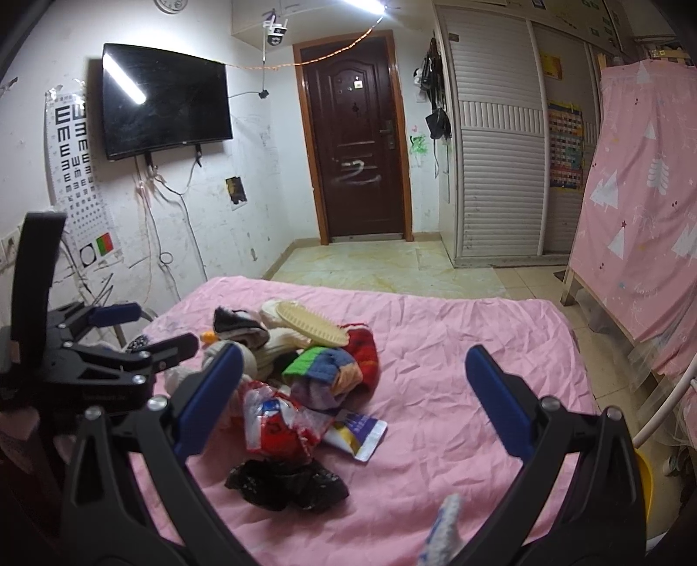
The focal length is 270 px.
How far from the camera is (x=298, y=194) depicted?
2465 millimetres

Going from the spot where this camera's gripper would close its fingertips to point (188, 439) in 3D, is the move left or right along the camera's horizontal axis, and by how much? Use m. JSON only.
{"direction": "left", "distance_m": 0.050}

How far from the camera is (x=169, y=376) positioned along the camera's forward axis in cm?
19.1

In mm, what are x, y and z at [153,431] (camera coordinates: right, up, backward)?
(-56, -44, -50)

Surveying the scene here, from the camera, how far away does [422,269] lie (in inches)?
78.54

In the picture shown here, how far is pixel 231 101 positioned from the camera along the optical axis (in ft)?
4.786

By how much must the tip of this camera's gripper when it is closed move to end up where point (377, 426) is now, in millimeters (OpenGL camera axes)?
(18, -83, -59)

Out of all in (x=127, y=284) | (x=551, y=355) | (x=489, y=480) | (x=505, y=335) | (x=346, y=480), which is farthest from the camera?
(x=127, y=284)

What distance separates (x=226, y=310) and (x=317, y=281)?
71.48 inches

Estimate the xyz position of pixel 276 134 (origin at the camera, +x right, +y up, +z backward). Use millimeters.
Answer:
(-710, 1308, -2188)

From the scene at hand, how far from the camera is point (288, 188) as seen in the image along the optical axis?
244.3 cm

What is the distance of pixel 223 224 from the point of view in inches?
60.48

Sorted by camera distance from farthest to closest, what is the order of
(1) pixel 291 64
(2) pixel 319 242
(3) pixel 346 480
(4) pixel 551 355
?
(2) pixel 319 242 → (1) pixel 291 64 → (4) pixel 551 355 → (3) pixel 346 480

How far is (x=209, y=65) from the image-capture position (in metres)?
1.055

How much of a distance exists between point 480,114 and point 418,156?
798mm

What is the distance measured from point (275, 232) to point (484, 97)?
200.4cm

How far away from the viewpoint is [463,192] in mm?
1672

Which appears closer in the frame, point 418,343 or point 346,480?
point 346,480

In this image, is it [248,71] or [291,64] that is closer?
[248,71]

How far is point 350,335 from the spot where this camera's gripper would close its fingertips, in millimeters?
135

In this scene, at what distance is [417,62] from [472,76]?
0.711 metres

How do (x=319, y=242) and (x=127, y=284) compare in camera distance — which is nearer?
(x=127, y=284)

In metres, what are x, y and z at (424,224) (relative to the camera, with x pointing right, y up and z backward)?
(0.682, 0.481, -2.461)

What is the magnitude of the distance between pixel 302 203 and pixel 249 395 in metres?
2.506

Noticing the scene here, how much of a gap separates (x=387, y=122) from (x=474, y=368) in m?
2.431

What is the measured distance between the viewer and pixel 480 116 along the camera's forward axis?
1.402 metres

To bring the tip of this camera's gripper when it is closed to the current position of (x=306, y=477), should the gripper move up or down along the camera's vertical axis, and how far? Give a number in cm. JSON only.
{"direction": "down", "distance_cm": 8.4}
